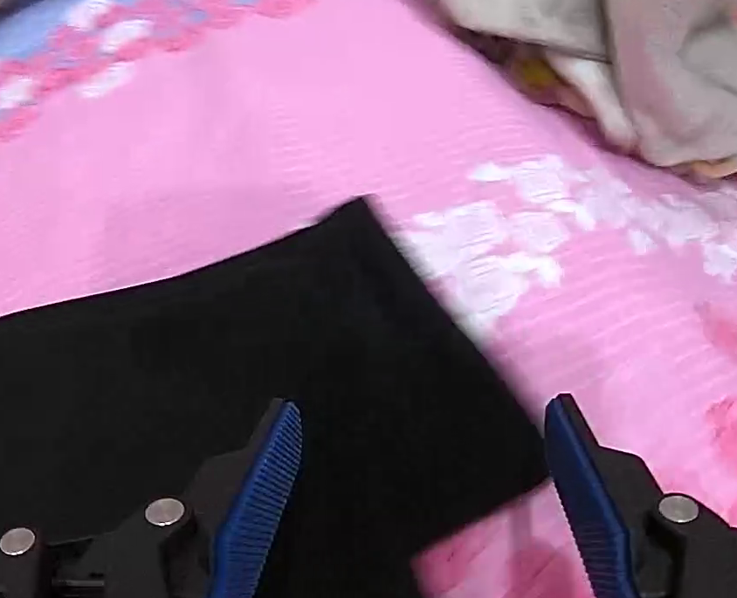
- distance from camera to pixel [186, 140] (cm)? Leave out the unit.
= 24.4
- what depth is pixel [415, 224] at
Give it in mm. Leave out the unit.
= 203
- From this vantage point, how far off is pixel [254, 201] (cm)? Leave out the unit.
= 21.8
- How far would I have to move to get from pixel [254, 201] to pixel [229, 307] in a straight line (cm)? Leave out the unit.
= 5.6
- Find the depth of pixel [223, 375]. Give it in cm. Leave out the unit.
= 16.7
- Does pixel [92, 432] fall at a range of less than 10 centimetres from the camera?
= No
